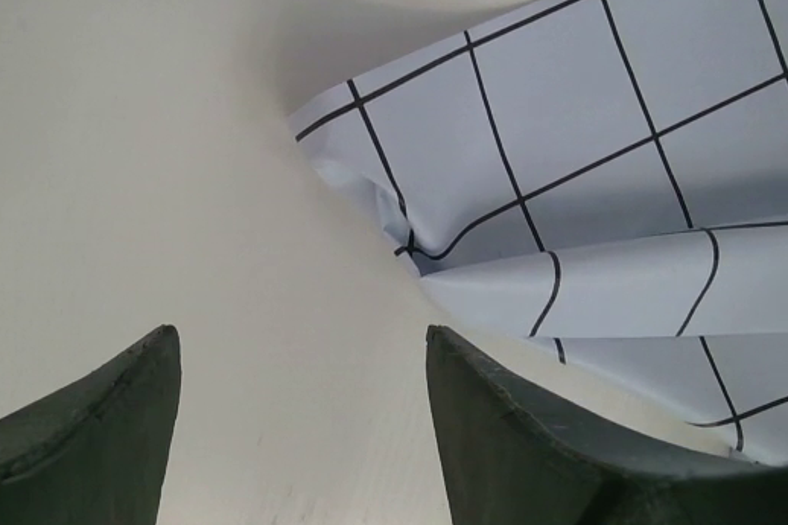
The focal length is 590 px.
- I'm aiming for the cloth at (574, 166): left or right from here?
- Right
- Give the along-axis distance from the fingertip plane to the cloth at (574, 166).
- Around 15.8 centimeters
